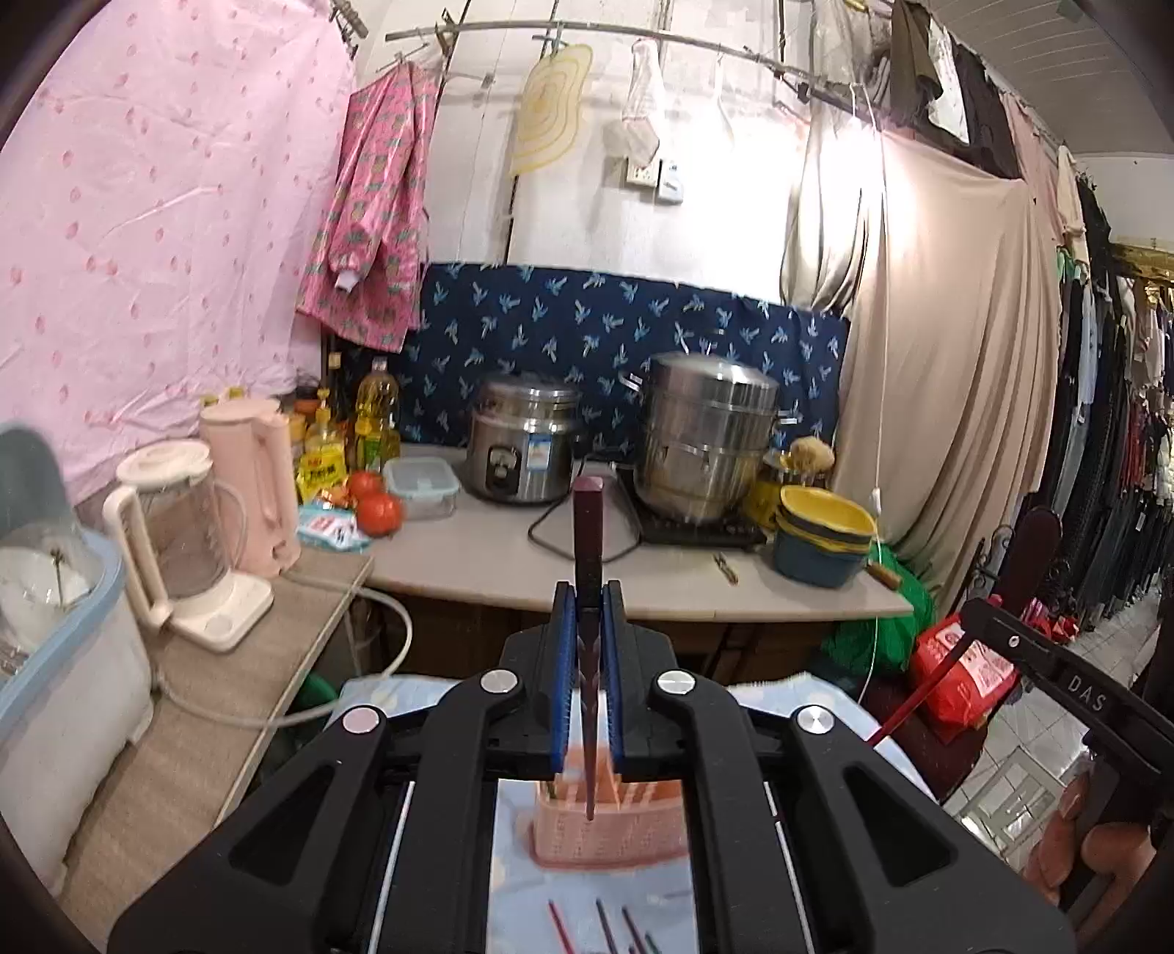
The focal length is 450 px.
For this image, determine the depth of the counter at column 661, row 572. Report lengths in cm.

Approx. 80.7 cm

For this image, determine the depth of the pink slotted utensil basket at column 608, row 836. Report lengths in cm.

Approx. 28.0 cm

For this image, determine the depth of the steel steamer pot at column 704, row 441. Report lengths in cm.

Approx. 83.5 cm

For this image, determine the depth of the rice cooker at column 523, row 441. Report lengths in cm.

Approx. 90.3 cm

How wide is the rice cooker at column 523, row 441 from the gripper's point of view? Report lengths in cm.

Approx. 22.1 cm

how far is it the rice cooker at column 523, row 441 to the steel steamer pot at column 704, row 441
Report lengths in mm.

Approx. 357 mm

